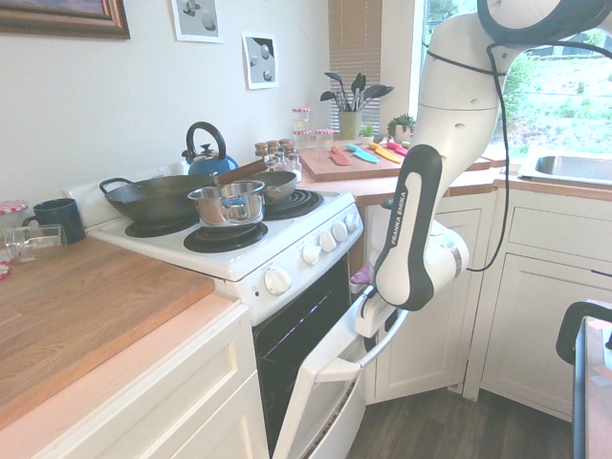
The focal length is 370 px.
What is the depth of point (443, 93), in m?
0.49
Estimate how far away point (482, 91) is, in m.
0.48
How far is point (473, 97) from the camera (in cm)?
48.0
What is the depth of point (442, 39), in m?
0.48
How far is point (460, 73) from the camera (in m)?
0.47
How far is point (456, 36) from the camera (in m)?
0.47
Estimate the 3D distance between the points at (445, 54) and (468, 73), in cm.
3.9
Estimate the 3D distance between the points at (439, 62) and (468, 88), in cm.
5.2
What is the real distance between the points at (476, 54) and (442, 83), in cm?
5.0
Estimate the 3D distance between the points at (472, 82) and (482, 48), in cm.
4.0
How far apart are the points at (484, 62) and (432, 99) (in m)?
0.07
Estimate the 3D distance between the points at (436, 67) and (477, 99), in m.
0.07
